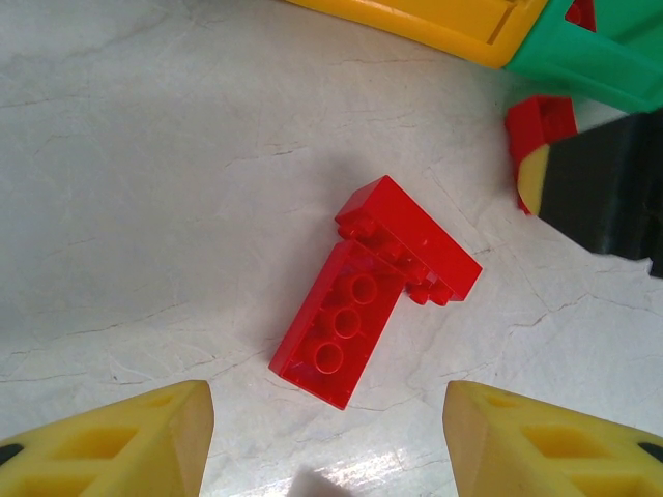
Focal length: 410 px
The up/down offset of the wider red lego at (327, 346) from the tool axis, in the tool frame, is 0.036 m down.
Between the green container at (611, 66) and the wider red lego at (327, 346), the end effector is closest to the wider red lego.
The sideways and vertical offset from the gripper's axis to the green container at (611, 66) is 0.157 m right and 0.066 m up.
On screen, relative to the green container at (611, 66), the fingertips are lower.
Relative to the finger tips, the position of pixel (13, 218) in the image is higher.
